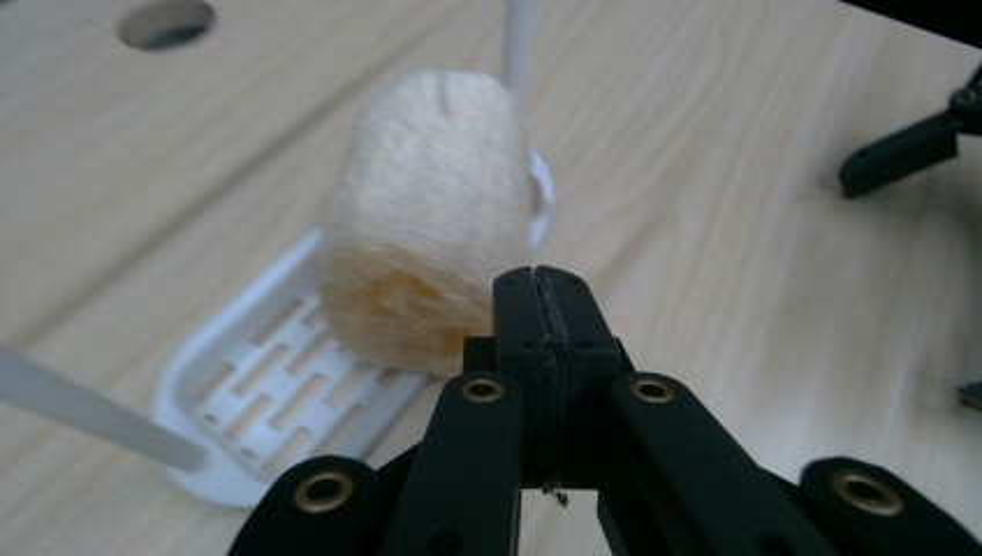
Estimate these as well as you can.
Is the cream fuzzy roll's width bigger than 31 millimeters?
a) No b) Yes
=> b
Please estimate the real-world length of the cream fuzzy roll, taking its longest visible dimension.
a) 22 millimeters b) 46 millimeters c) 10 millimeters d) 97 millimeters
=> d
Who is nearer to the camera, the cream fuzzy roll or the white slotted soap tray at (267,397)?
a) the cream fuzzy roll b) the white slotted soap tray
=> a
